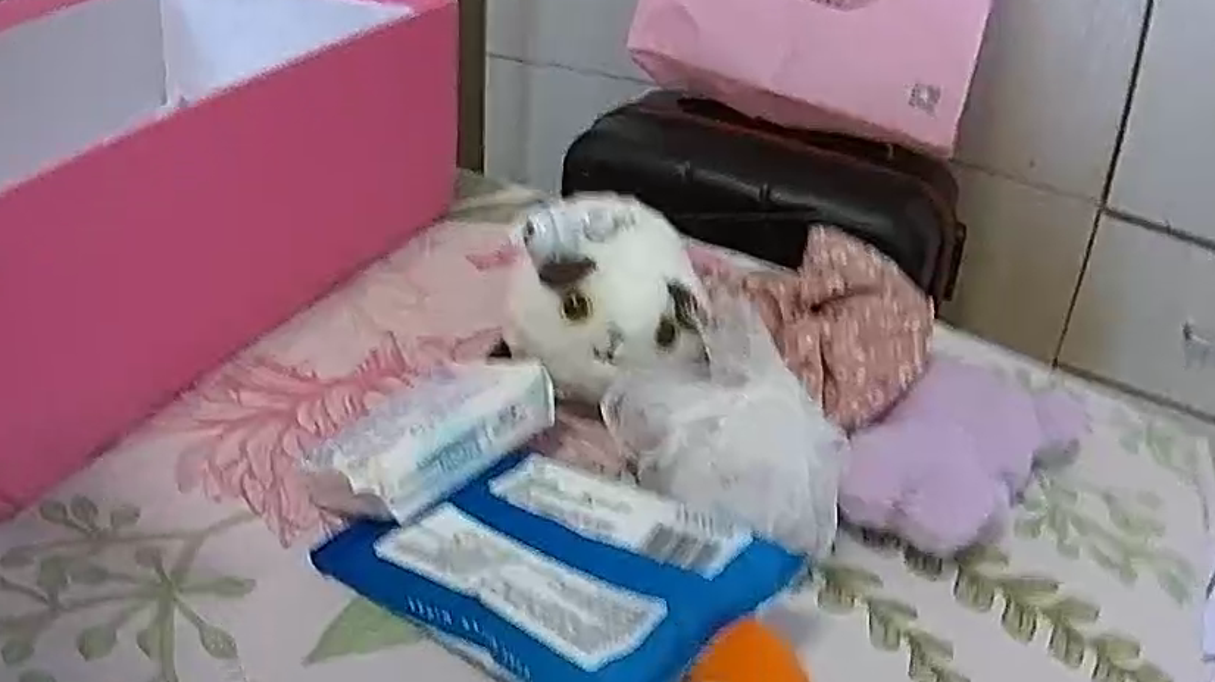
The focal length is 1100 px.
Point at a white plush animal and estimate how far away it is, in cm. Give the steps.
Position in the image: (611, 294)
Endpoints: (506, 302), (702, 302)
Size in the image = 702 - 506 = 196 px
True size ≈ 6.8 cm
Distance = focal length × true size / size in the image = 1100 × 6.8 / 196 = 38.2 cm
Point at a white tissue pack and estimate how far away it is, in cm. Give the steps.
Position in the image: (440, 434)
Endpoints: (323, 507), (540, 366)
Size in the image = √((540 - 323)² + (507 - 366)²) = 259 px
True size ≈ 8.6 cm
Distance = focal length × true size / size in the image = 1100 × 8.6 / 259 = 36.5 cm
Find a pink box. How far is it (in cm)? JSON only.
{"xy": [161, 219], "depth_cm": 36.0}
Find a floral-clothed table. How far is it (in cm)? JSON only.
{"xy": [105, 601], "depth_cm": 32.0}
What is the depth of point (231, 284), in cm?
40.5
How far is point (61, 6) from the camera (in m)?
0.504
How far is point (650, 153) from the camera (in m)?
0.960
